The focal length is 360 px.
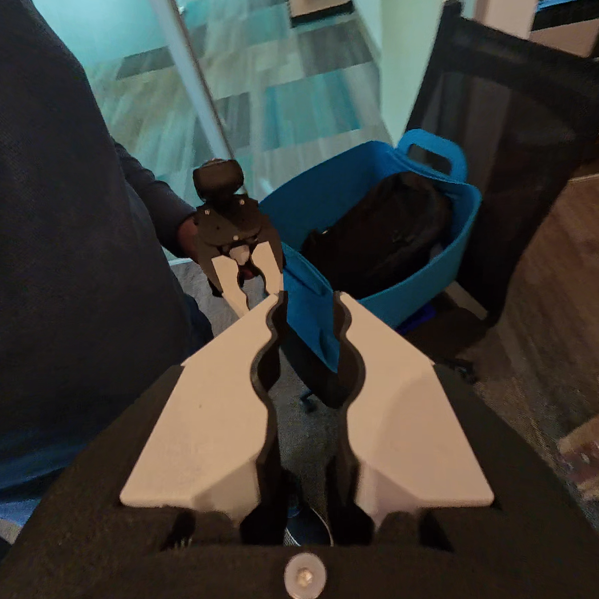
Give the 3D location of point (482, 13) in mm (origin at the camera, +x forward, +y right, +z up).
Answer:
(1222, 590, 901)

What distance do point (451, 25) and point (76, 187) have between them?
861mm

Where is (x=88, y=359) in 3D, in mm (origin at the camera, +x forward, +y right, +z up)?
(311, -182, -56)

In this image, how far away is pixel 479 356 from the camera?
4.506 ft

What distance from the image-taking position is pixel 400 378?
8.7 centimetres

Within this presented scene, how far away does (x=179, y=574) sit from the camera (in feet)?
0.153

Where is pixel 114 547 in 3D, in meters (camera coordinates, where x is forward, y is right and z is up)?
(0.054, -0.029, -0.039)

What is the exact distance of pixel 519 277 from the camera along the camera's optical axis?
1.558 meters

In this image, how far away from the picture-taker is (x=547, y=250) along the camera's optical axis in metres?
1.618

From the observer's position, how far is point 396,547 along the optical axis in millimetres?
50

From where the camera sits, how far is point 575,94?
2.013 ft

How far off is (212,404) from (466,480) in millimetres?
55

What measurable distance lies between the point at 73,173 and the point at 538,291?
5.556 feet

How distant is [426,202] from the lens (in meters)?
0.733

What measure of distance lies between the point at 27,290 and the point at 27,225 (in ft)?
0.153

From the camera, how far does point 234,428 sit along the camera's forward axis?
0.074 meters
